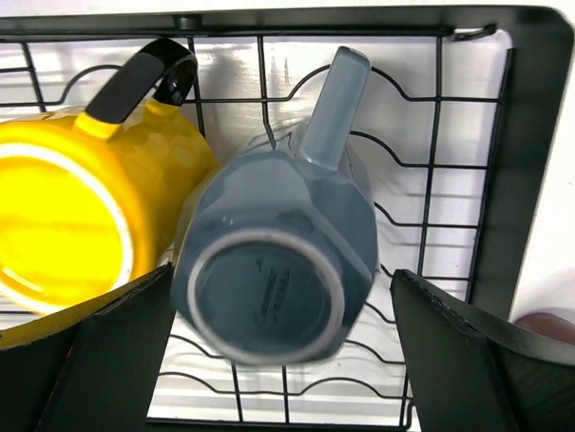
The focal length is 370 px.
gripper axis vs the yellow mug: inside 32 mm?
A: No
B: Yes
A: No
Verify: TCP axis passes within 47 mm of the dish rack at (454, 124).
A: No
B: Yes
A: No
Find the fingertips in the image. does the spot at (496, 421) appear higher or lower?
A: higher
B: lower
B: lower
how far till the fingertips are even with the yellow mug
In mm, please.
13 mm
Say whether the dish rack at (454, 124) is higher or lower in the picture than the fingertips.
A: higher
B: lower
A: higher
